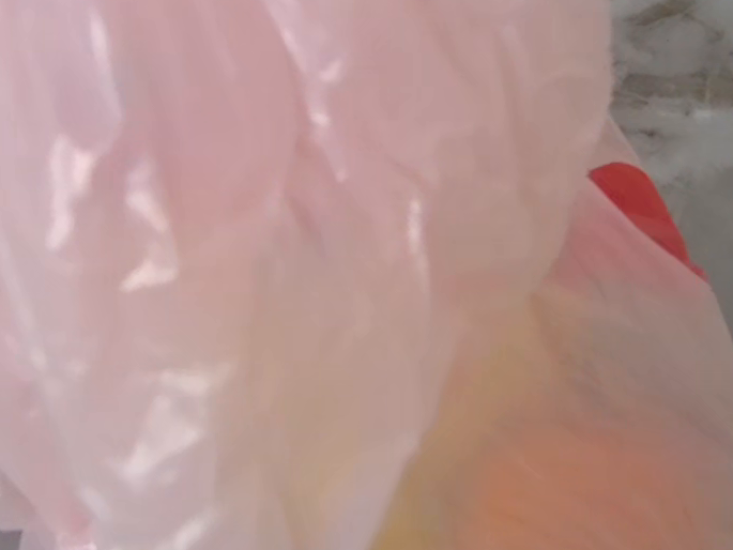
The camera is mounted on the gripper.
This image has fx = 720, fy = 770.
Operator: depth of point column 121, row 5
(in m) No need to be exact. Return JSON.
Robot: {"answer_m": 0.05}
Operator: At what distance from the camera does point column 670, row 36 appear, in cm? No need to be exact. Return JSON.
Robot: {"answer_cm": 26}
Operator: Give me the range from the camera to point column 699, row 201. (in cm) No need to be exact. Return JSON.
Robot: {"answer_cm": 24}
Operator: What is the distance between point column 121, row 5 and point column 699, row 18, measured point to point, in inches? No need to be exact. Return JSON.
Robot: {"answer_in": 10}
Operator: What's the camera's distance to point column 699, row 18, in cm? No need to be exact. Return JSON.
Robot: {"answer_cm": 26}
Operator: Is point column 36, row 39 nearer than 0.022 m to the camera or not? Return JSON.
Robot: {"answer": false}
